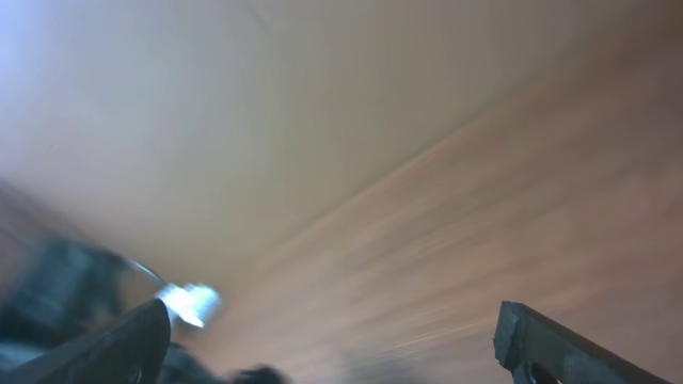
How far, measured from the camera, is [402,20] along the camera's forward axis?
522 mm

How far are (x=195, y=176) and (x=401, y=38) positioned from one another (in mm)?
526

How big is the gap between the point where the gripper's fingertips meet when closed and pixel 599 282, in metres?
0.232

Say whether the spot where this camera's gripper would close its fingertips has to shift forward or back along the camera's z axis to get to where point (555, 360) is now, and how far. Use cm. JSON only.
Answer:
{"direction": "back", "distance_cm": 2.3}

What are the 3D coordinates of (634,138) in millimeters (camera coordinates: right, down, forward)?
(254, -46, 294)

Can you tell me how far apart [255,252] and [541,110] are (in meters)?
0.701

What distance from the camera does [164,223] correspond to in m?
0.889

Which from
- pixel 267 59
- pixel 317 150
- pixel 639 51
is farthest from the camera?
pixel 317 150

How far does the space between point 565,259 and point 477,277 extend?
78 mm

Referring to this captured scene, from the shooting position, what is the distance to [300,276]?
669mm

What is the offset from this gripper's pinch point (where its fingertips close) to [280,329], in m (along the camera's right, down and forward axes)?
(-0.098, 0.198, 0.488)

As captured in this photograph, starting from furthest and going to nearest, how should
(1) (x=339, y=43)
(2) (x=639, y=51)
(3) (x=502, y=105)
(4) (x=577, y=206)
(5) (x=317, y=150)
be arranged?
1. (5) (x=317, y=150)
2. (1) (x=339, y=43)
3. (3) (x=502, y=105)
4. (2) (x=639, y=51)
5. (4) (x=577, y=206)

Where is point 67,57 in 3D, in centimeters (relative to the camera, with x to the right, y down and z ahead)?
(-51.3, -25.5, 65.0)

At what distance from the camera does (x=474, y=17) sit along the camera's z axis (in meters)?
0.501

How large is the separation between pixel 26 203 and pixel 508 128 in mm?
1176

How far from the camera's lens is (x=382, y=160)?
0.665 metres

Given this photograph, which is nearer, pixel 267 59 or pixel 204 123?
pixel 267 59

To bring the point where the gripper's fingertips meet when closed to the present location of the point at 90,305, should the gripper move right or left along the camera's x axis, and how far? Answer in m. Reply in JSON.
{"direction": "left", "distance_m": 0.205}

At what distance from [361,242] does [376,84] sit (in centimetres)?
26.6

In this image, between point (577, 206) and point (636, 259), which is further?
point (577, 206)

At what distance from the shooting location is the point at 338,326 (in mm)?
452

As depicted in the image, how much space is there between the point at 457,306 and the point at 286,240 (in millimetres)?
569

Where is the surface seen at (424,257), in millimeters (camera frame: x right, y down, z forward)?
(102, 79, 410)

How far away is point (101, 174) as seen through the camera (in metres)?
0.831

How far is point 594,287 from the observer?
0.779 feet

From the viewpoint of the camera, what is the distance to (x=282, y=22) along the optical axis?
0.557 meters

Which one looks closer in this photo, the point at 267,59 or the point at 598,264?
the point at 598,264
